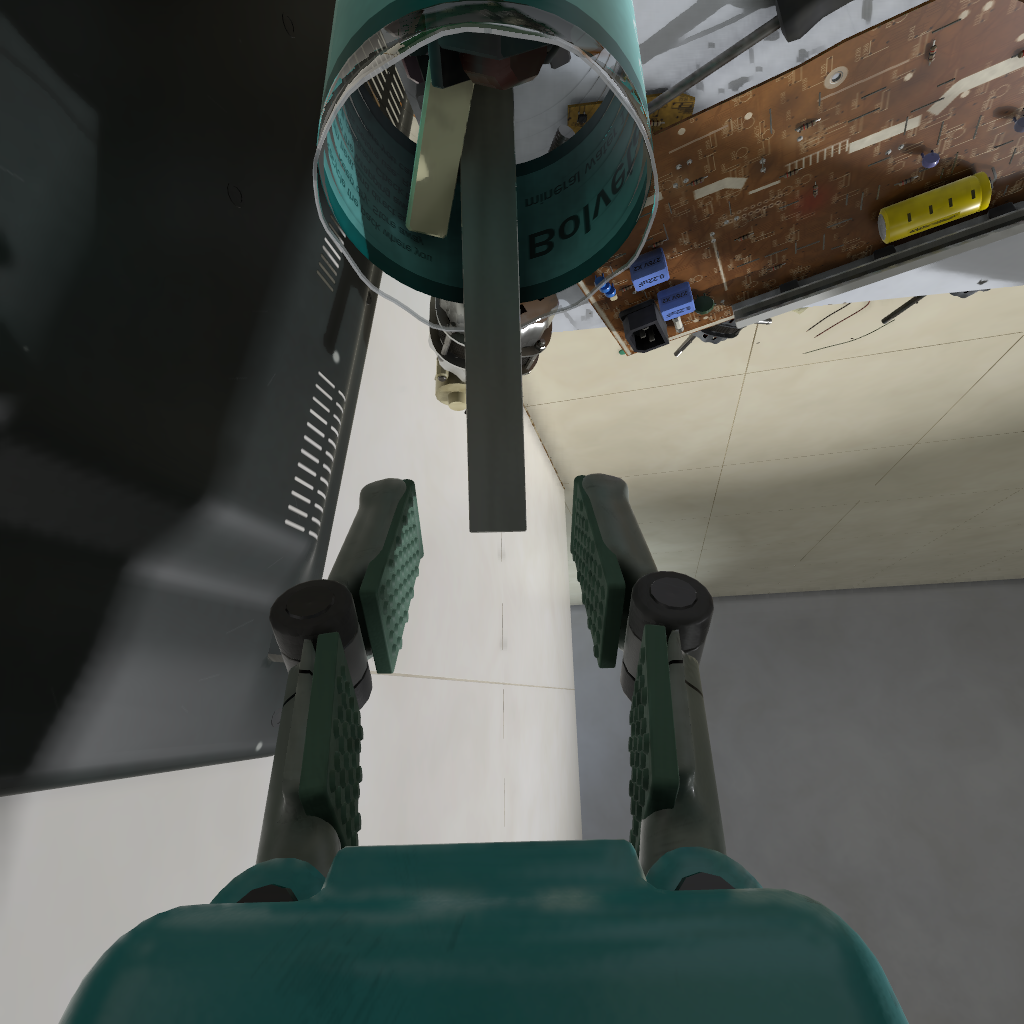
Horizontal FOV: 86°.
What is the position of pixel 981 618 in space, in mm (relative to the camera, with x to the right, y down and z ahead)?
(2268, 514, 2631)

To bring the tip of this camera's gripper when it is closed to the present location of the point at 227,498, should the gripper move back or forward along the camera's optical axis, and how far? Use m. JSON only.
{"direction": "forward", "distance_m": 0.077}

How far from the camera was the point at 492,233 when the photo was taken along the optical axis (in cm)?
17.5

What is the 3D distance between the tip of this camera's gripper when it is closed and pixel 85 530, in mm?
137

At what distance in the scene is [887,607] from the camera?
2747 millimetres

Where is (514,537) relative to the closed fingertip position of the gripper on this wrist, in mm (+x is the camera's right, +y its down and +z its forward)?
(8, 31, 701)

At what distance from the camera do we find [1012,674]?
253.2 cm

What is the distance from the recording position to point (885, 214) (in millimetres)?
278

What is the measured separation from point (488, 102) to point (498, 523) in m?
0.136

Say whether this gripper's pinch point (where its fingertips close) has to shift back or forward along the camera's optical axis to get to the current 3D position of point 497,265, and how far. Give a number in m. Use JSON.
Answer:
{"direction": "forward", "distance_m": 0.038}

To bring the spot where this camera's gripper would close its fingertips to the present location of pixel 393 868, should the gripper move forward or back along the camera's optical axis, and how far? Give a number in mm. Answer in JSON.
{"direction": "back", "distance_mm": 81}

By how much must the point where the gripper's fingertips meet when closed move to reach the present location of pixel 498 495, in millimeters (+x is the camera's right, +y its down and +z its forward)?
(0, -14, 35)

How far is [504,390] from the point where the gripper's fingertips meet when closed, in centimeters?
6.0

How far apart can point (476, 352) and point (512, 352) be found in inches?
0.45

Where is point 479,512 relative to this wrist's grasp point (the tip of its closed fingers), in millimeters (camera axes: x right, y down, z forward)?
(-6, -8, 35)

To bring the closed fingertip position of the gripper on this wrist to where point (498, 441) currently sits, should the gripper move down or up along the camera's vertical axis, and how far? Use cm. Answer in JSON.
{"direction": "up", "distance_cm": 3.1}

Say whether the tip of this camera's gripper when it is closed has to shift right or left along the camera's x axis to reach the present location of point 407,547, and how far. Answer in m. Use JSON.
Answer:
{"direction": "left", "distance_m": 0.021}

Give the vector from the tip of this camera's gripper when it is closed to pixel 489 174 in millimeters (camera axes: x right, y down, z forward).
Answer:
(-3, -117, 39)

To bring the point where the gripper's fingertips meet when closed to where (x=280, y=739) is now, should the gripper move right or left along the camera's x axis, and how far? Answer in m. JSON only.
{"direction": "left", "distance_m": 0.033}

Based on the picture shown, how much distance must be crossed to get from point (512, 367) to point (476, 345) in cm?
1.3
